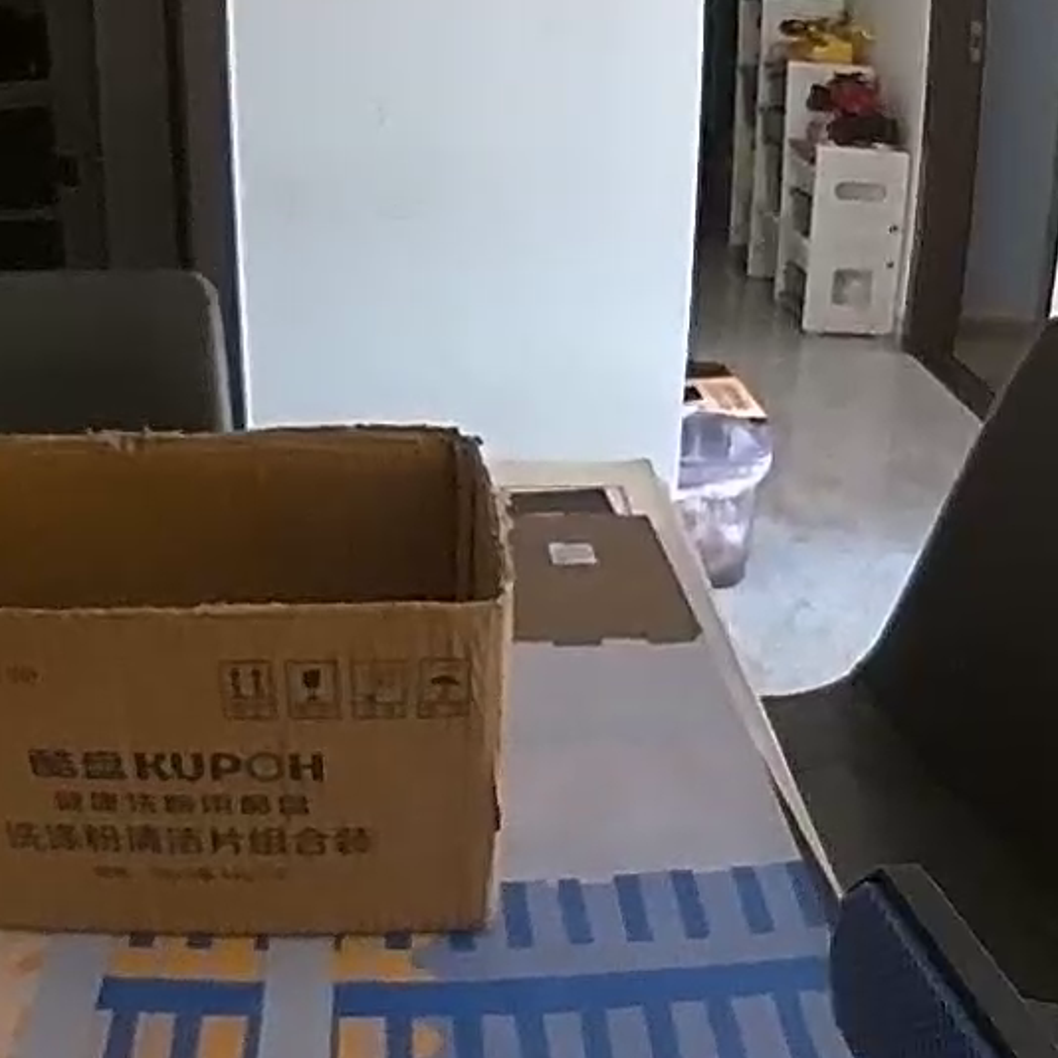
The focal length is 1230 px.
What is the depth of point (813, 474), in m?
2.696
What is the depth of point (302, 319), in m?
1.594
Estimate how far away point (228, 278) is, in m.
1.569
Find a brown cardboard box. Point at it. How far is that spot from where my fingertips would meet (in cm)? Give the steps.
Where the fingertips would meet: pixel (405, 866), depth ≈ 12.9 cm
Brown cardboard box: pixel (151, 680), depth ≈ 39.0 cm
Ahead = object depth - fingertip depth = 39.0 - 12.9 = 26.1 cm
Right of the fingertips ≈ -8.0 cm
Down from the fingertips ≈ 1.2 cm
Straight-line distance = √(ahead² + right² + down²) = √(26.1² + (-8.0)² + 1.2²) = 27.3 cm
